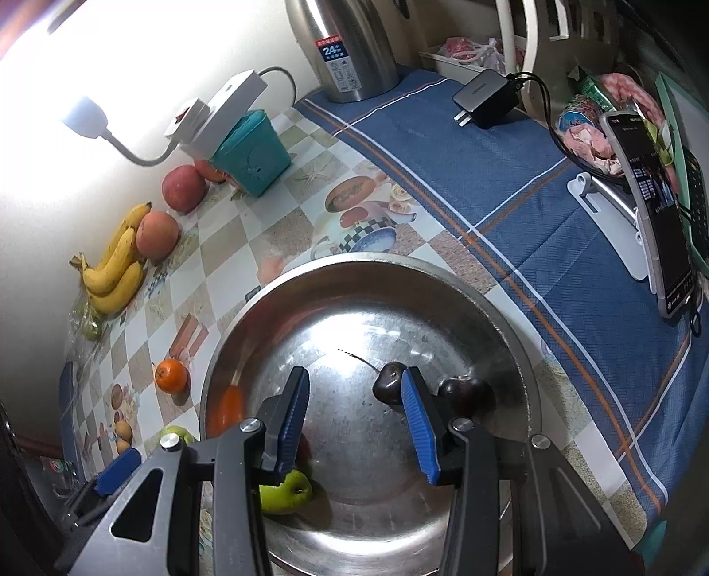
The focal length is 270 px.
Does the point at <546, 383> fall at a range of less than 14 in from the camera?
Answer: yes
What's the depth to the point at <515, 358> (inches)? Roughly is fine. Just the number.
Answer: 5
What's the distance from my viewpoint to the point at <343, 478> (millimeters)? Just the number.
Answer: 165
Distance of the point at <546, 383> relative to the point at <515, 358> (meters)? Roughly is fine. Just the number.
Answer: 0.05
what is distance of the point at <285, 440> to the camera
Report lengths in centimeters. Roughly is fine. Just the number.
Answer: 7
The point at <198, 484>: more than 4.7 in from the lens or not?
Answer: no
